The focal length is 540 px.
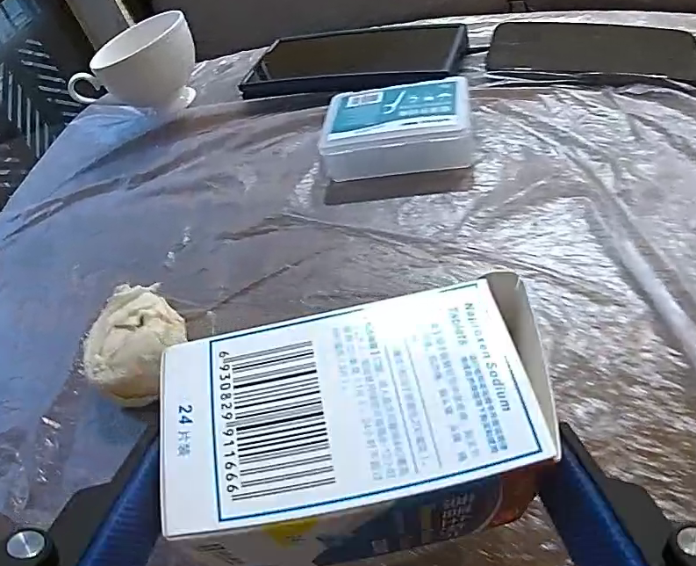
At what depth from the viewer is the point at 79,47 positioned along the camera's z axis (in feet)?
4.546

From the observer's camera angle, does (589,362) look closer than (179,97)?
Yes

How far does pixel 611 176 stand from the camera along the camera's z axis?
0.239m

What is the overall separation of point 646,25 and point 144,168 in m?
0.383

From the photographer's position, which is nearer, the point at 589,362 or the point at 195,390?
the point at 195,390

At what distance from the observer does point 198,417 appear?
10.5 centimetres

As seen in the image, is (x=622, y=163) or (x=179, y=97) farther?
(x=179, y=97)

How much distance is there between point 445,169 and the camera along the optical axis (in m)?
0.276

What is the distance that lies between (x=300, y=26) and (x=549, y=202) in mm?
1243

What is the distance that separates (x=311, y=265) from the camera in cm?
26.1

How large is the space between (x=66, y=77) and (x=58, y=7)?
0.231m

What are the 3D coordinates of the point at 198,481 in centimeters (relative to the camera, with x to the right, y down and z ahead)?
(-2.9, 3.7, 9.6)

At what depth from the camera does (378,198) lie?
27.7 centimetres

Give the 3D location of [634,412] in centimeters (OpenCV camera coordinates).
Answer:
(10.2, 4.6, 16.9)

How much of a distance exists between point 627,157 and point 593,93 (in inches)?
2.42

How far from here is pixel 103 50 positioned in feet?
1.277

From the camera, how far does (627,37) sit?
0.985 feet
